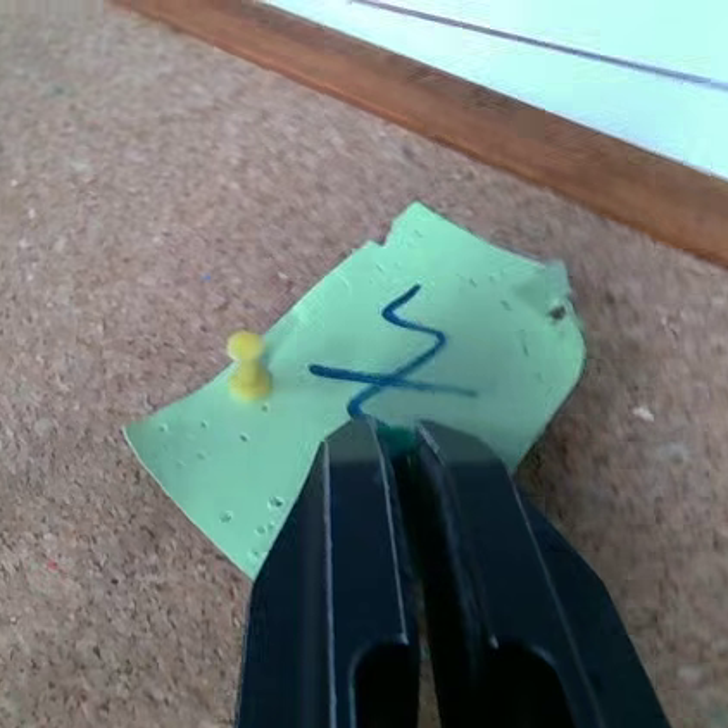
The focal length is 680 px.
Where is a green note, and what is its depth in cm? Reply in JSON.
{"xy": [463, 354], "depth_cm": 11.8}
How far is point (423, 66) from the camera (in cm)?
15.5
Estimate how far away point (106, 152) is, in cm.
15.9
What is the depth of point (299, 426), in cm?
11.6
